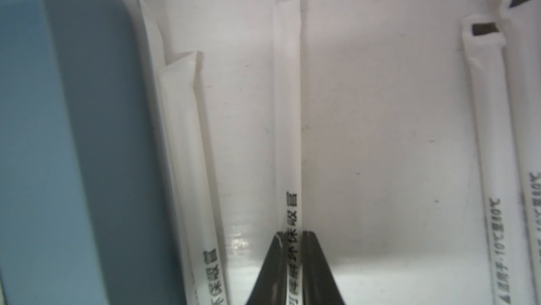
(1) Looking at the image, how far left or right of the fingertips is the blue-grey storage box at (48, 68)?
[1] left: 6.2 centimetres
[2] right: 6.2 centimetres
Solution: 1
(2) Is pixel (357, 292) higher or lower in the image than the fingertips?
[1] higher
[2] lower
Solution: 2
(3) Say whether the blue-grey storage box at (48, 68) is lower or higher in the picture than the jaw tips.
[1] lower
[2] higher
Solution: 2
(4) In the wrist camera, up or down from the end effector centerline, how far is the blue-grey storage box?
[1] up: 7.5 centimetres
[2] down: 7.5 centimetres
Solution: 1
